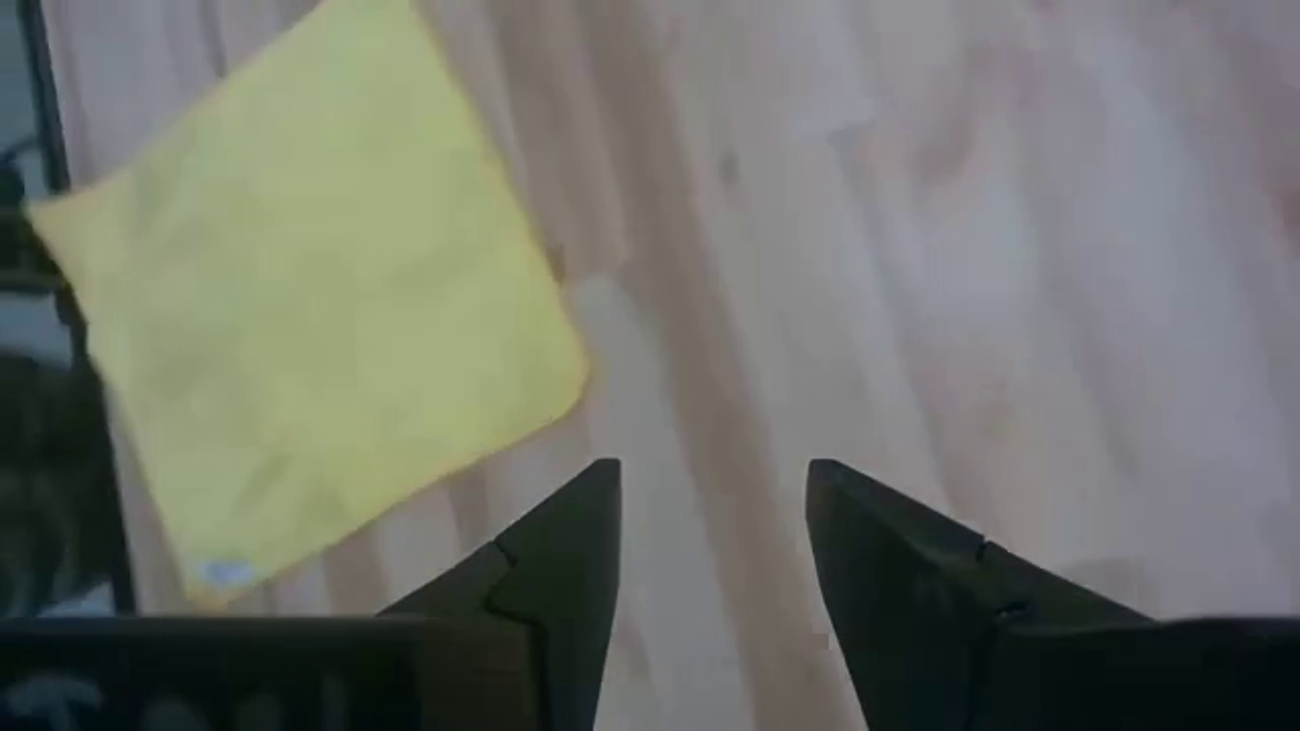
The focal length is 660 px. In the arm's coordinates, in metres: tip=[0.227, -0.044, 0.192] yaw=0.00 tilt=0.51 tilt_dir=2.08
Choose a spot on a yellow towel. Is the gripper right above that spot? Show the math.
Yellow towel: pixel (336, 346)
Where the gripper would land: (793, 445)
Error right in the image ≈ -0.255 m
Error up in the image ≈ 0.055 m
Image right, in the arm's axes = (cos(yaw), sin(yaw)) = (cos(0.00), sin(0.00)) = (1.000, 0.000)
Image up, in the arm's axes = (-sin(yaw), cos(yaw)) = (0.000, 1.000)
Move = error right × image right + error up × image up = -0.255 × (1.000, 0.000) + 0.055 × (0.000, 1.000) = (-0.255, 0.055) m
Goal = tip + move = (0.227, -0.044) + (-0.255, 0.055) = (-0.028, 0.011) m
Distance to move = √((-0.255)² + 0.055²) = 0.261 m
Lined up (within 0.02 m)? 0.261 ≥ 0.02, so no
